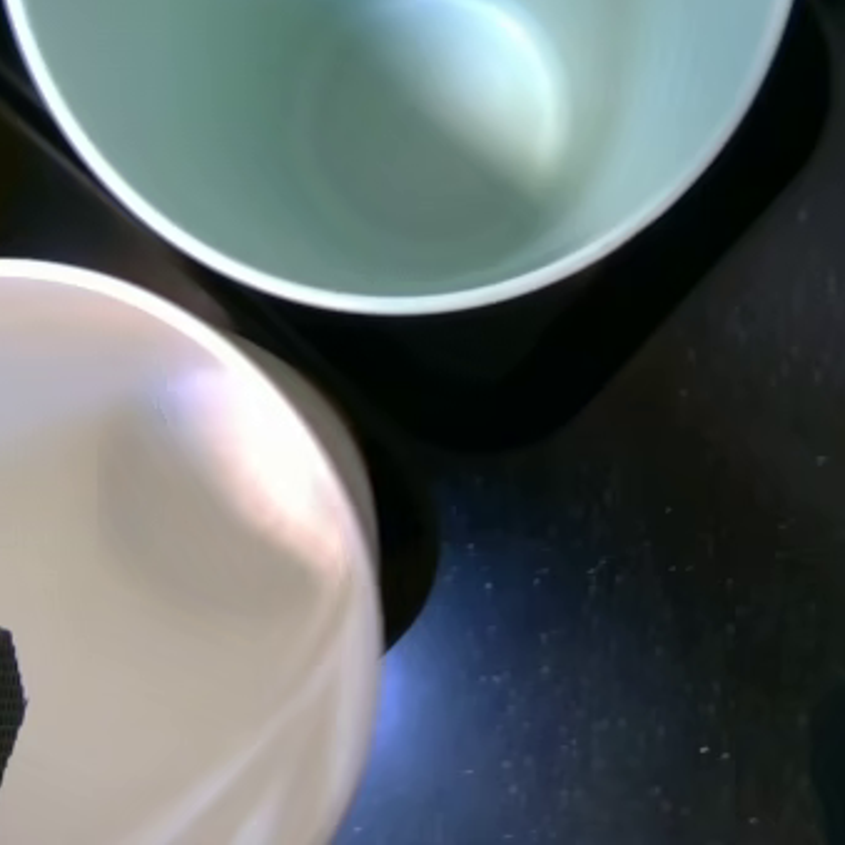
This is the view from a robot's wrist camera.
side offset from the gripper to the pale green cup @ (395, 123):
left: 0.2 inches
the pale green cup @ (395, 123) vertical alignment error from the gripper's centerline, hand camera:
up: 1.9 inches
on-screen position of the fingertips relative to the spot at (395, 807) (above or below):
above
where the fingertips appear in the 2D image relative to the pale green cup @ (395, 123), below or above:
below
